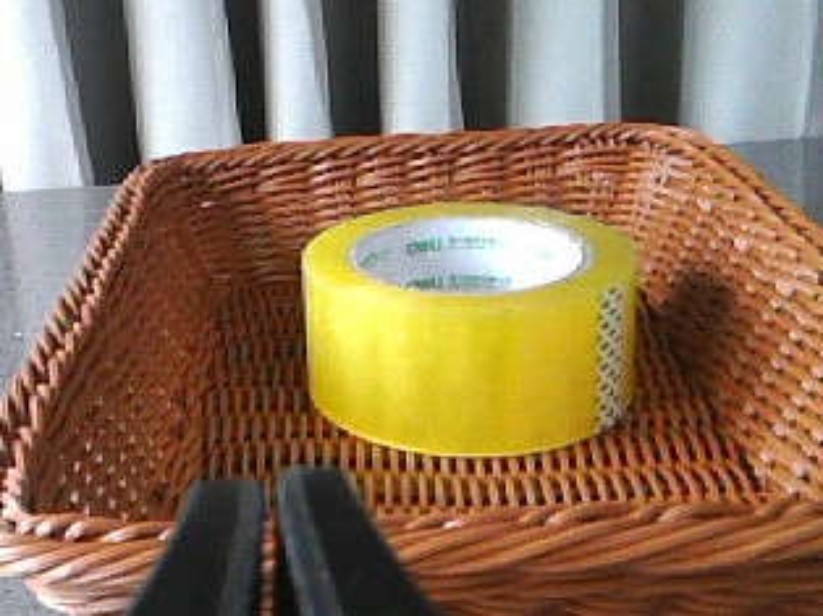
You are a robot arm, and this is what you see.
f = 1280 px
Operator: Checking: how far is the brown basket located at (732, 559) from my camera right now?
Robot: 247 mm
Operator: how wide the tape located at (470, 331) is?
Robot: 104 mm
